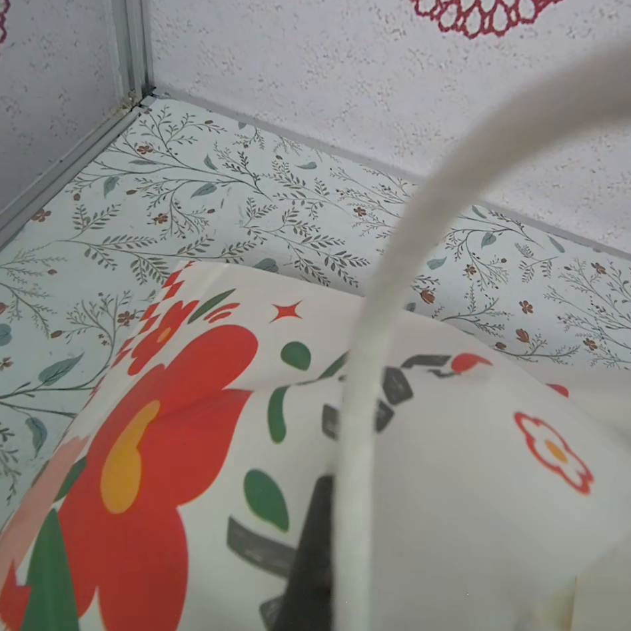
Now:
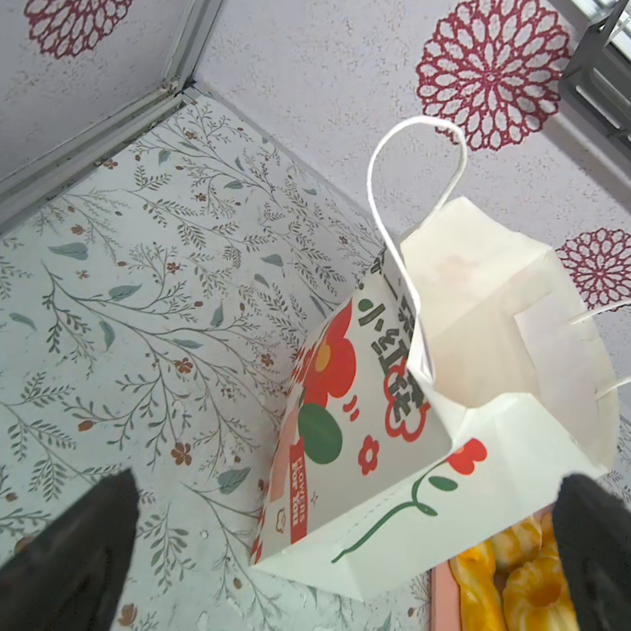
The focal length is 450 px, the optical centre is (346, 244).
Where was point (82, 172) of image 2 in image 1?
[13, 235]
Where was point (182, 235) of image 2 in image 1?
[138, 273]
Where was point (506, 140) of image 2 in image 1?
[542, 3]
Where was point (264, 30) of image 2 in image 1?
out of view
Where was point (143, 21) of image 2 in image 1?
[42, 37]
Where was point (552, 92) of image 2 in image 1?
out of view
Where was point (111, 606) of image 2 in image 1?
out of view
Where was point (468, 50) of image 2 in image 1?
out of view
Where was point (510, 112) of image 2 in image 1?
out of view
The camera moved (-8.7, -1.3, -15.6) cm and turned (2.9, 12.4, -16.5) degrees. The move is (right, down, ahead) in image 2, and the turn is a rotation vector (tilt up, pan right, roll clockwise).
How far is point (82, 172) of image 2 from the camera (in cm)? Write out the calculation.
Match in image 1: (13, 235)
Lens distortion: small
Without the rotation = (13, 235) rotated by (-2.9, -12.4, 16.5) degrees = (-148, 128)
Disparity in x = -148 - 82 = -230 px
Pixels from centre = -148 - 346 = -494 px
Depth = (focal length × move right - pixels from centre × move ahead) / disparity = (450 × (-8.7) - (-494) × (-15.6)) / (-230) = (-3915 - 7706.4) / (-230) = -11621.4 / (-230) = 50.5 cm
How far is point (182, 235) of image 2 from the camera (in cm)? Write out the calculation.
Match in image 1: (138, 273)
Lens distortion: small
Without the rotation = (138, 273) rotated by (-2.9, -12.4, 16.5) degrees = (2, 217)
Disparity in x = 2 - 182 = -180 px
Pixels from centre = 2 - 346 = -344 px
Depth = (focal length × move right - pixels from centre × move ahead) / disparity = (450 × (-8.7) - (-344) × (-15.6)) / (-180) = (-3915 - 5366.4) / (-180) = -9281.4 / (-180) = 51.6 cm
